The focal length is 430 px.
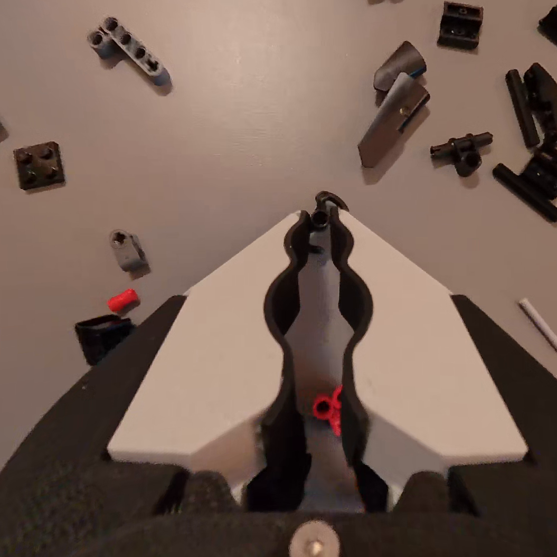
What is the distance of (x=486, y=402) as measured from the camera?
2.73 inches

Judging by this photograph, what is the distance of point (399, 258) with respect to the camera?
10.5cm

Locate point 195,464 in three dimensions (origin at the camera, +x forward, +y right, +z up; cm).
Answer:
(6.6, -1.2, -2.7)

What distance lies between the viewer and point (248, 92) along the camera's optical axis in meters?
0.170

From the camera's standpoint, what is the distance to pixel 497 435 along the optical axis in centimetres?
6.5

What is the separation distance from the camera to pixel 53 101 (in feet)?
0.585

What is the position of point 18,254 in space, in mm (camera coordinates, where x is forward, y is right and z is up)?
(177, -100, 10)

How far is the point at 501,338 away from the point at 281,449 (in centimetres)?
10.3

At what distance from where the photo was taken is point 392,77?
0.156m

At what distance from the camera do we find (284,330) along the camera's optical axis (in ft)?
0.352

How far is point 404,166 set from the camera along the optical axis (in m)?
0.162

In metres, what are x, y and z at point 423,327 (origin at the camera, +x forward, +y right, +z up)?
(0.084, 0.030, -0.010)

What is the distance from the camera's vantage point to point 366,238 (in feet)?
0.370

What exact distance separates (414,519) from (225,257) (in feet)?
0.416
